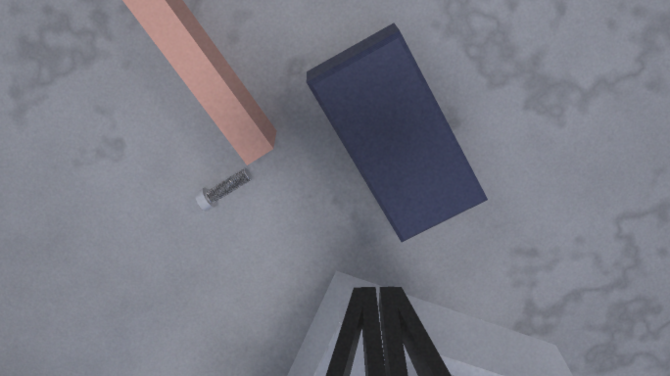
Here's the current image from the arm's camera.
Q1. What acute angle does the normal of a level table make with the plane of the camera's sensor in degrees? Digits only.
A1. 65

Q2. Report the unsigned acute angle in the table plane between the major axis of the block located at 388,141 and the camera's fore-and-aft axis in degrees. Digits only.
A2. 25

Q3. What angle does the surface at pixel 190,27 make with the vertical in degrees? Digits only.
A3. 1

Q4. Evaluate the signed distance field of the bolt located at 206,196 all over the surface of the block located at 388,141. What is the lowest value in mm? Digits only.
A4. 35

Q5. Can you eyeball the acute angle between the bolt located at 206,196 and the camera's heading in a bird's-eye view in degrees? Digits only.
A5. 62

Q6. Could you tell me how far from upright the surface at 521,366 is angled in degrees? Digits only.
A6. 0

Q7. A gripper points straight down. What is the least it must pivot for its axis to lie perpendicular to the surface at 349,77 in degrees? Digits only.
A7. 0

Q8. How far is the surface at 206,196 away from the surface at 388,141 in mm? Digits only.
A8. 65

